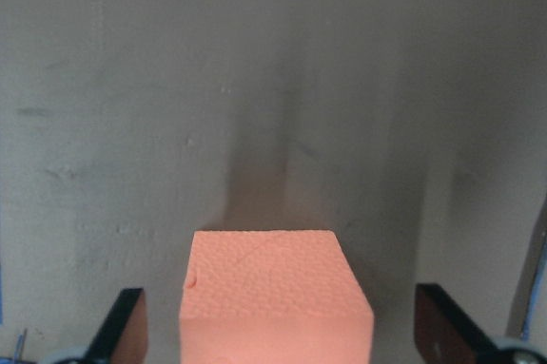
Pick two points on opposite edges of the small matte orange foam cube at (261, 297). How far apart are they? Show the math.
Physical size ≈ 5.8 cm
Endpoints: (183, 297), (364, 297)
Size in pixels = 364 − 183 = 181 px
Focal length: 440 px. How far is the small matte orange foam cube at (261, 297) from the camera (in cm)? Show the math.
Depth = focal length × physical size / size in pixels = 440 × 5.8 / 181 = 14.1 cm
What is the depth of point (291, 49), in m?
0.17
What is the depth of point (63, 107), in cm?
17.6
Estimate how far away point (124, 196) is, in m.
0.18
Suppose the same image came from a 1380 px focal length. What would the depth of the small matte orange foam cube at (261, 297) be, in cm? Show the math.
Depth = focal length × physical size / size in pixels = 1380 × 5.8 / 181 = 44.2 cm
